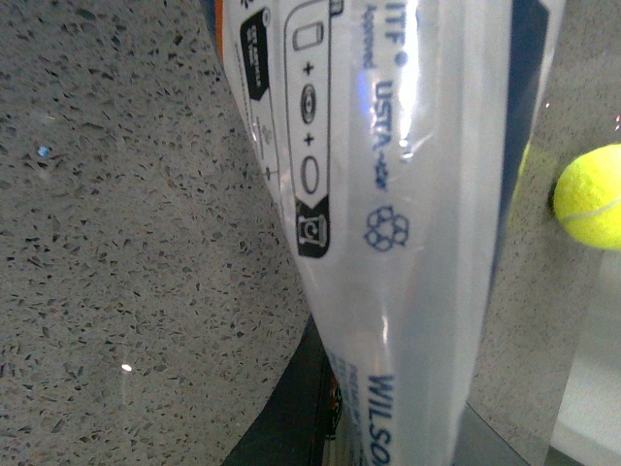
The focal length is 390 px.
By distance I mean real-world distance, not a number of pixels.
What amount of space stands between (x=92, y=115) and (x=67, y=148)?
1.2cm

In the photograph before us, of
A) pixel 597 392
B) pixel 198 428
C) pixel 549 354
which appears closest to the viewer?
pixel 198 428

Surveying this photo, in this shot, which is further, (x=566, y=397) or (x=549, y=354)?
(x=566, y=397)

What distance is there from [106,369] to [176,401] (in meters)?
0.029

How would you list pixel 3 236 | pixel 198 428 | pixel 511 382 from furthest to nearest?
pixel 511 382, pixel 198 428, pixel 3 236

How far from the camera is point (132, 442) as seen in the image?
0.133 meters

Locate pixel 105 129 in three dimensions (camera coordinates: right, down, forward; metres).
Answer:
(-0.060, -0.032, 0.112)

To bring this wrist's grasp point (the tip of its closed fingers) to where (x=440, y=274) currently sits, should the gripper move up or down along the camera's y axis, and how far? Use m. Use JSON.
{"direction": "up", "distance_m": 0.018}

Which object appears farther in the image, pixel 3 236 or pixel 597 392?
pixel 597 392

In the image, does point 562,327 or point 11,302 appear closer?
point 11,302

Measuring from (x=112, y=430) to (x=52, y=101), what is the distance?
4.13 inches

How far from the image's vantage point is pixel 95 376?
0.404 feet

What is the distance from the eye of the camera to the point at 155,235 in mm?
127

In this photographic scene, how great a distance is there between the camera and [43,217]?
0.109 metres

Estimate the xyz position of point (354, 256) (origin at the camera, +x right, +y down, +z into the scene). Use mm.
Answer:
(6, 3, 51)

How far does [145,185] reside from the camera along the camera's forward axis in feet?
0.401

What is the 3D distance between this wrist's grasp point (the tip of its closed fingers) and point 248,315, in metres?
0.062

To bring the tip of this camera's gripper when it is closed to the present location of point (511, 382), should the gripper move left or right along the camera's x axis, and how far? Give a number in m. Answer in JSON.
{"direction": "right", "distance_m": 0.145}

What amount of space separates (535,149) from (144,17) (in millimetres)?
249

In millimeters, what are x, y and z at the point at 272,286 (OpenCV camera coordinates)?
(-16, 20, 157)

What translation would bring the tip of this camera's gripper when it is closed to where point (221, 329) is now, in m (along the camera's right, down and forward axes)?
(-0.042, 0.013, 0.047)

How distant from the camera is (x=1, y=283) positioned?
0.106 metres

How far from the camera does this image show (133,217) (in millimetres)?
122

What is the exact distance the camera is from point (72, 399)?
120mm

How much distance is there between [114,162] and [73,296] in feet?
0.140

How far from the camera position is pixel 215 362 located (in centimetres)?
14.8

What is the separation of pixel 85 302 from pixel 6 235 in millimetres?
28
